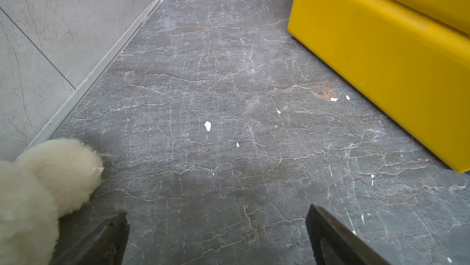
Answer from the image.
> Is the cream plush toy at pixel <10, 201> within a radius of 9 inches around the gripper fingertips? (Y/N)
Y.
